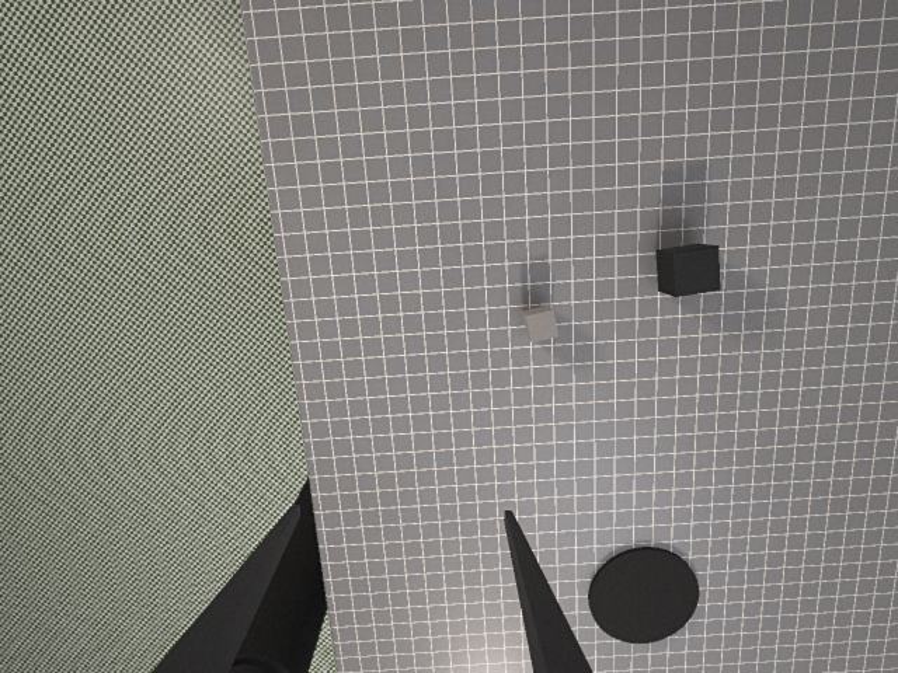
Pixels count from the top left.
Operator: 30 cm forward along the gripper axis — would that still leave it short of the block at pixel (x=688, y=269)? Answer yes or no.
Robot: no
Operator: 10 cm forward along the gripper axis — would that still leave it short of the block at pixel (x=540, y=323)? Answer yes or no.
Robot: yes
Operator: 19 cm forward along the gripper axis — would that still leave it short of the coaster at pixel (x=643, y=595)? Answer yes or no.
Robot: yes
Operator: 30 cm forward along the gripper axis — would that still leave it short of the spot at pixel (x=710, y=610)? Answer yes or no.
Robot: no
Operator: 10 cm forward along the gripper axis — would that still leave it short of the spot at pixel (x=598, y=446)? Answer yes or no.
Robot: yes
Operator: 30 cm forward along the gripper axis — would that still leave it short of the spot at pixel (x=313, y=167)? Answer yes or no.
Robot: no
